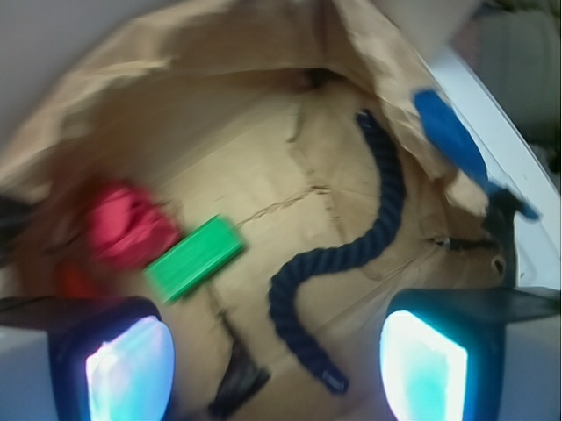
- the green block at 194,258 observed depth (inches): 7.8
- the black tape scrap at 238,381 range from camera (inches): 7.7
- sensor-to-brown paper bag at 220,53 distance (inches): 6.7
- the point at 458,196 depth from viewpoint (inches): 4.2
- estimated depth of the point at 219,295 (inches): 8.3
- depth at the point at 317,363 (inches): 6.6
